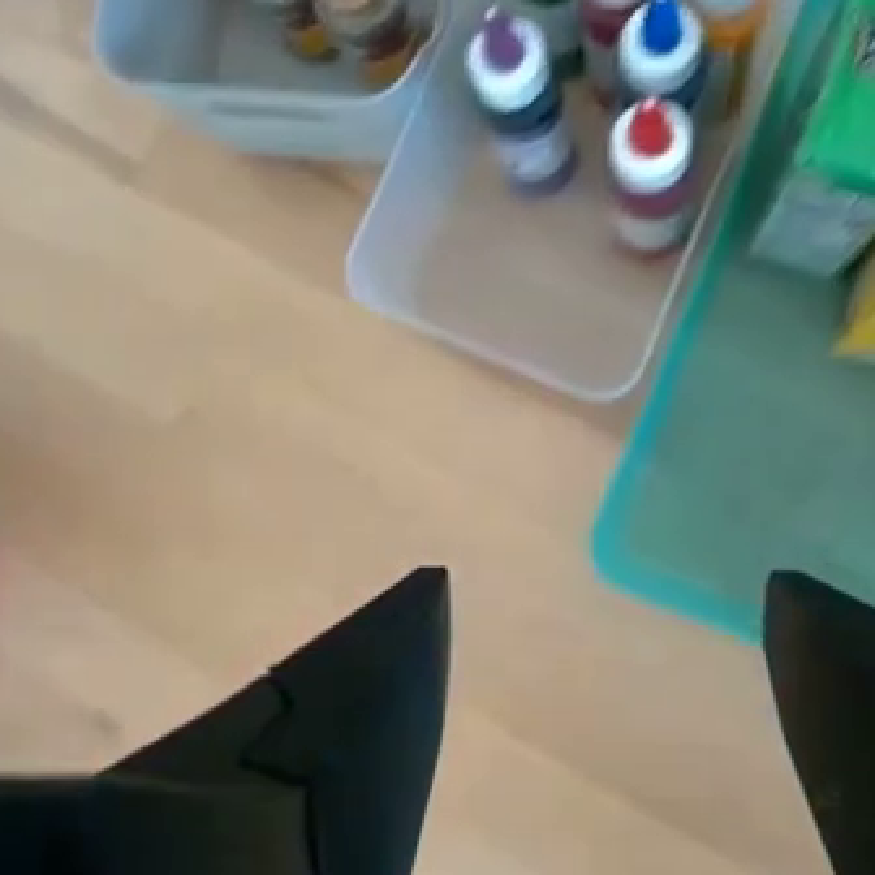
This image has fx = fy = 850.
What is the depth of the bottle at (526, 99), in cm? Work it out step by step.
Real size ≈ 2.9 cm
Edge pixels: (484, 112), (559, 89)
Apparent size = sqrt((559 - 484)^2 + (112 - 89)^2) = 78 px
Distance from the camera = focal length * real size / apparent size = 850 * 2.9 / 78 = 31.6 cm
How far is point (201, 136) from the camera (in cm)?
42.1
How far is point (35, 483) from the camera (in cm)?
42.4
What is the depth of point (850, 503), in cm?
36.9
